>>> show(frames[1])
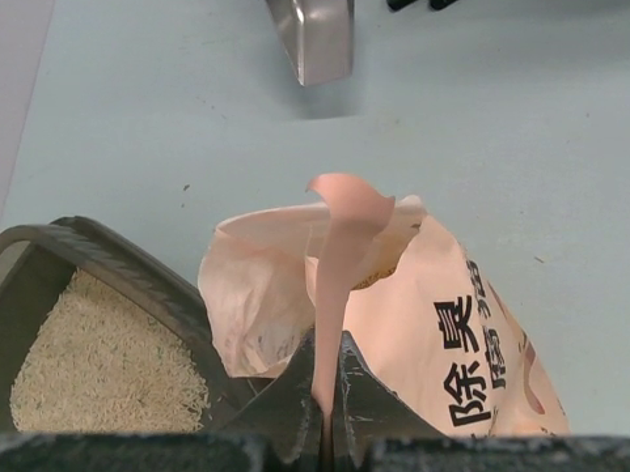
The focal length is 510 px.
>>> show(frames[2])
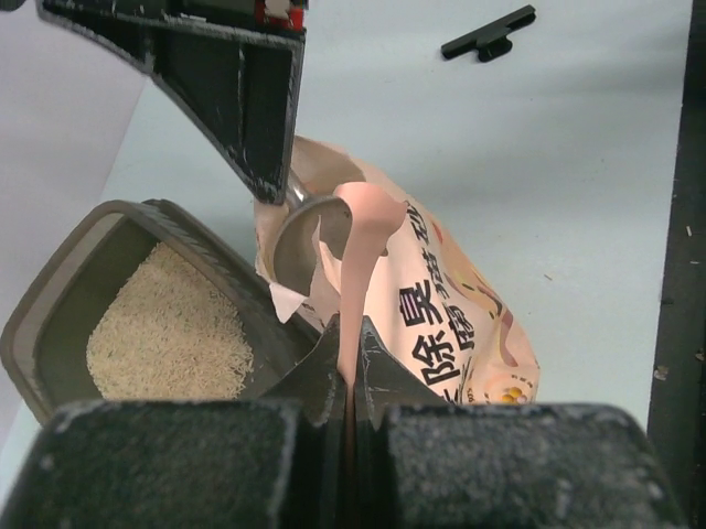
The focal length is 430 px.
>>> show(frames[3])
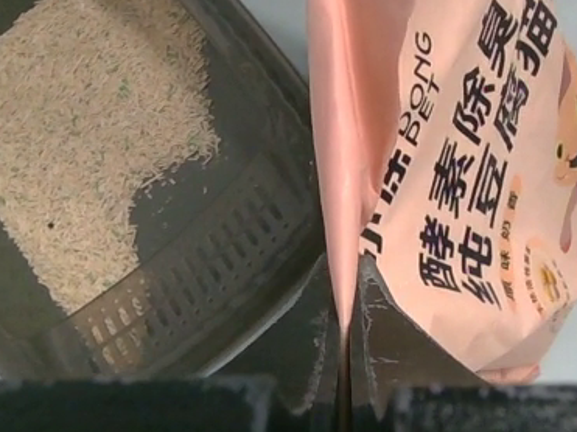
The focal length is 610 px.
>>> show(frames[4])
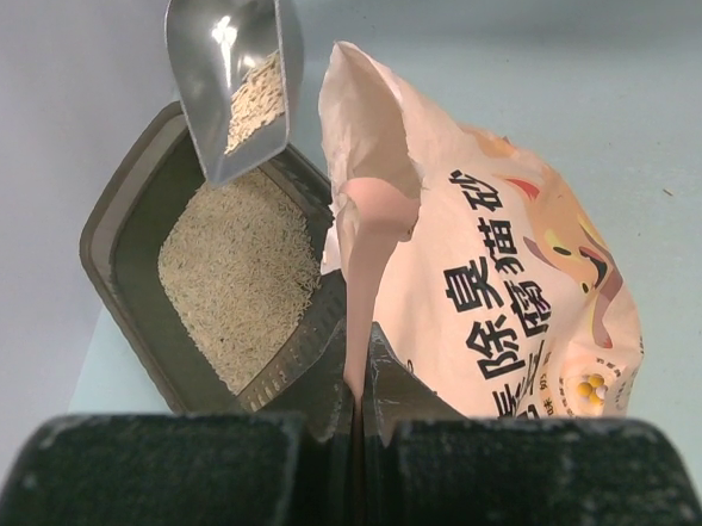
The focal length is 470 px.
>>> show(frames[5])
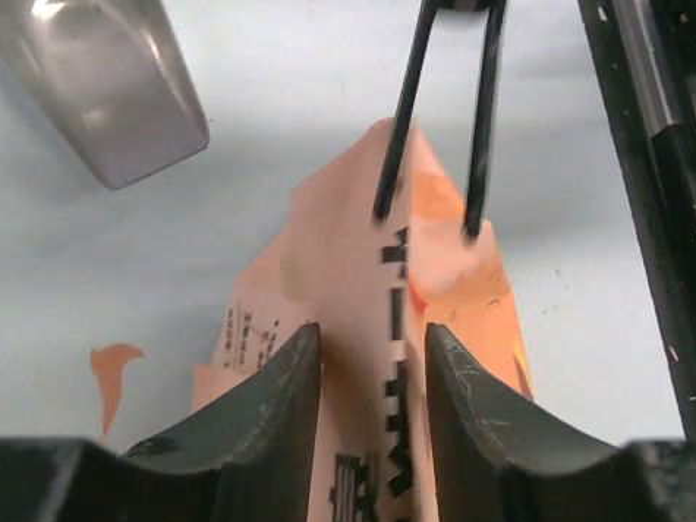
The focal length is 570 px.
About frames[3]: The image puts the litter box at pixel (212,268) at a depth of 364 millimeters.
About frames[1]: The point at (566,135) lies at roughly 400 millimeters from the camera.
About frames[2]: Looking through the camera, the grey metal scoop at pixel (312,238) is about 233 millimeters away.
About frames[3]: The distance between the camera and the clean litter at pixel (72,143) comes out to 491 millimeters.
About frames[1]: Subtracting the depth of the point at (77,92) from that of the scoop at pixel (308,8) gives -206 millimeters.
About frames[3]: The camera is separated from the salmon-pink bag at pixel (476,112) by 196 millimeters.
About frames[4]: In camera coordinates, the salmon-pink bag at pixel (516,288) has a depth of 191 millimeters.
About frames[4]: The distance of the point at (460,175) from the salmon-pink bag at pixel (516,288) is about 55 millimeters.
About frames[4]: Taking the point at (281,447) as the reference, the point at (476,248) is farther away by 155 millimeters.
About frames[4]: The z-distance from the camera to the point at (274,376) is 477 millimeters.
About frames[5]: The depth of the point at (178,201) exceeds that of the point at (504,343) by 83 millimeters.
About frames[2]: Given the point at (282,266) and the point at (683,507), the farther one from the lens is the point at (683,507).
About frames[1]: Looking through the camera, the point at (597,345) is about 352 millimeters away.
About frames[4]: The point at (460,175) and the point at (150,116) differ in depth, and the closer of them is the point at (460,175).
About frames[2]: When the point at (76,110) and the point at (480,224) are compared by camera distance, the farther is the point at (76,110).
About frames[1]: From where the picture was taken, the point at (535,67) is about 423 millimeters away.
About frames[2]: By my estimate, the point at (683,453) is 318 millimeters from the camera.
